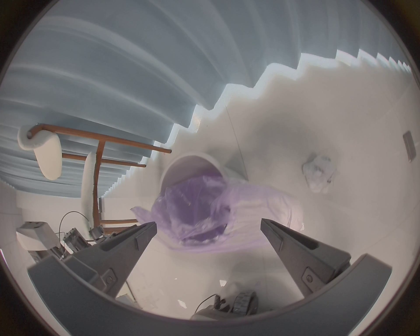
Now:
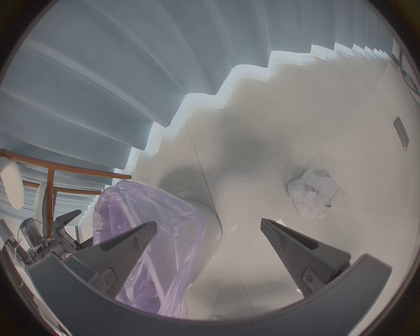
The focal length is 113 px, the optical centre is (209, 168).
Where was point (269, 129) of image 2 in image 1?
[294, 122]
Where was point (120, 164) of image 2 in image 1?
[162, 138]
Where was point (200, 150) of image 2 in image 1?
[238, 132]
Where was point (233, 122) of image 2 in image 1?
[267, 113]
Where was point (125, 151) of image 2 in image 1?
[167, 128]
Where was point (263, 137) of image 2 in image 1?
[289, 127]
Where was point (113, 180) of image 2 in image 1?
[153, 152]
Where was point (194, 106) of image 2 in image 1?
[233, 95]
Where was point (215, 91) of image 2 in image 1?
[252, 85]
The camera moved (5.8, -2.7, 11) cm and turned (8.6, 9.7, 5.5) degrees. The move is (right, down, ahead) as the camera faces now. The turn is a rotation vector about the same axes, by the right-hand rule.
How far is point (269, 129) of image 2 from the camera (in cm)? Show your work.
Same point in image 1: (294, 122)
Lens distortion: too large to triangulate
Depth ~ 28.1 cm
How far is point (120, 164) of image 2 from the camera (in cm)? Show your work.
Same point in image 1: (162, 138)
Lens distortion: too large to triangulate
Depth ~ 49.7 cm
